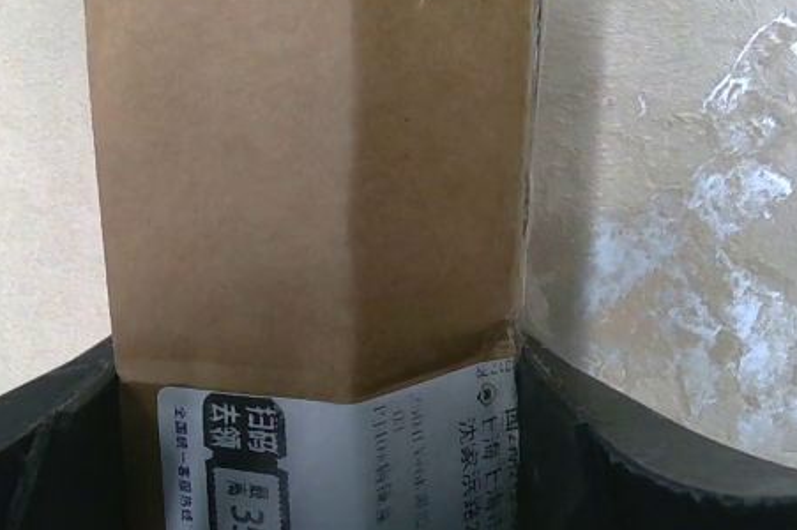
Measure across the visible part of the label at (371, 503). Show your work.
Physical size ≈ 5.4 cm
Edges: (166, 517), (514, 494)
Size in the image = √((514 - 166)² + (517 - 494)²) = 349 px
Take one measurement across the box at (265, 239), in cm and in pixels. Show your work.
Physical size ≈ 6.4 cm
Edges: (105, 239), (523, 239)
Size in the image = 523 - 105 = 418 px
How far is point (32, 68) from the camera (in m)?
0.222
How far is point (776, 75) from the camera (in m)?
0.153
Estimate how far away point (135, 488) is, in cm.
10.6
